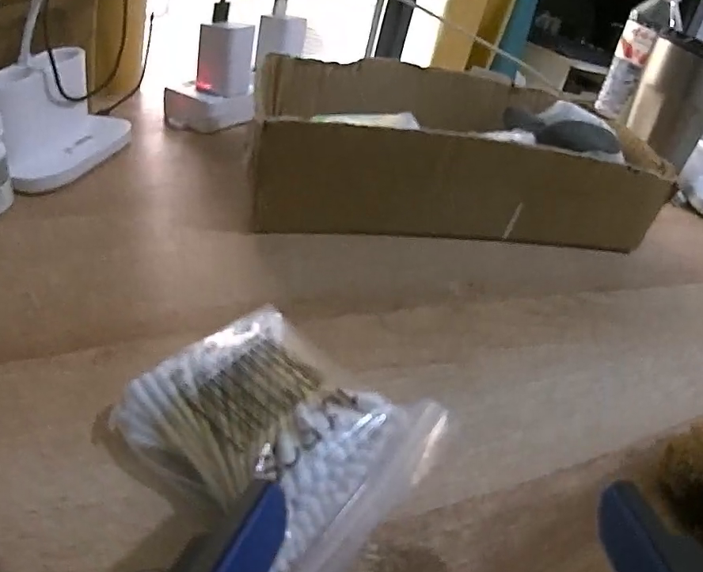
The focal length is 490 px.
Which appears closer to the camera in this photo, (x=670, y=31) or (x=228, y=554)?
(x=228, y=554)

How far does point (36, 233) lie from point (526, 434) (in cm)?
27.6

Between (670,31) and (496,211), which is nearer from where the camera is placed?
(496,211)

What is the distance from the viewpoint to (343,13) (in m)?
1.551

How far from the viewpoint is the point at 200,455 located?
0.127 metres

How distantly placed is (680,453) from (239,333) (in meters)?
0.170

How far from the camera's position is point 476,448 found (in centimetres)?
16.7

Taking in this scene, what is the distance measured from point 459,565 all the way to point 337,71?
29.9cm

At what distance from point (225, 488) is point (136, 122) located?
34.4cm

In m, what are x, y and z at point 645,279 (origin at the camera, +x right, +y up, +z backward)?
(0.193, 0.010, -0.280)

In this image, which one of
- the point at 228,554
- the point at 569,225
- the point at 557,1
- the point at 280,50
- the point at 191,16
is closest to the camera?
the point at 228,554

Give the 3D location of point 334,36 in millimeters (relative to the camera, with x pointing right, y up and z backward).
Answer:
(-96, 913, -1617)

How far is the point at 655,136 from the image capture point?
38.9 cm

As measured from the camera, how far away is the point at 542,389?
0.638 ft

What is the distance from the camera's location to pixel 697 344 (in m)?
0.235

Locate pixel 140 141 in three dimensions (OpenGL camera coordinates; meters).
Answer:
(-0.163, 0.113, -0.335)

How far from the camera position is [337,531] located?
12.2 centimetres

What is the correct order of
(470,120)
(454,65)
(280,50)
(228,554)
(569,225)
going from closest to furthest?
(228,554)
(569,225)
(470,120)
(280,50)
(454,65)

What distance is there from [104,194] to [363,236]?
0.165m

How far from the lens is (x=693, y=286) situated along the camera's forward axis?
287mm

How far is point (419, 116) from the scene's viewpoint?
0.340 meters

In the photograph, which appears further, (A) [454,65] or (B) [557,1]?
(B) [557,1]

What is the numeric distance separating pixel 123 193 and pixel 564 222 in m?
0.269
